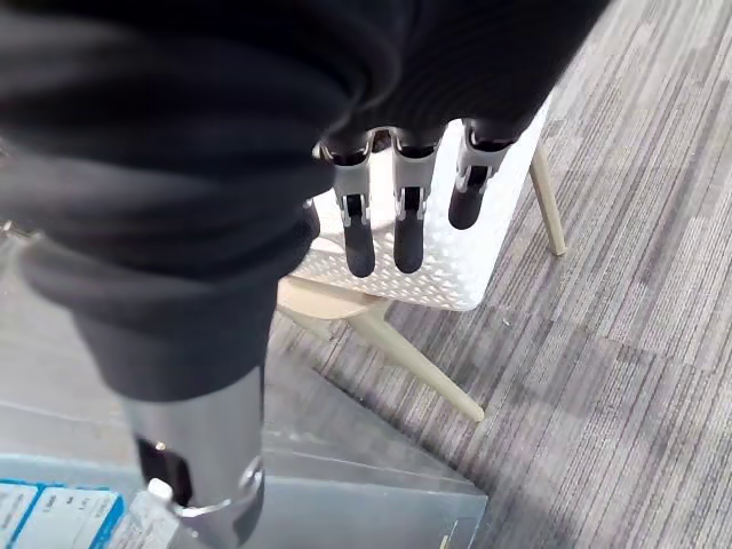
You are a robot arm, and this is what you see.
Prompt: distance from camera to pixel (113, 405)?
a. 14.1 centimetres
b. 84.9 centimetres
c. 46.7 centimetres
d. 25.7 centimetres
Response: d

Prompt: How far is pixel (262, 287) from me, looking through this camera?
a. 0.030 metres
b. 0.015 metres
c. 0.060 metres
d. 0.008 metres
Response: c

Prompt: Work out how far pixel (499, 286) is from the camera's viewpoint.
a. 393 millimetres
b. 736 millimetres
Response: b

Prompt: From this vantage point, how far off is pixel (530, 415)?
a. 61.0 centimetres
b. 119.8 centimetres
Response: a

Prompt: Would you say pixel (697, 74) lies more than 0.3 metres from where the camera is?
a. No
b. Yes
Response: b

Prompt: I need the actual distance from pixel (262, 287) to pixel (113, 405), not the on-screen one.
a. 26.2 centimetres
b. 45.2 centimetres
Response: a

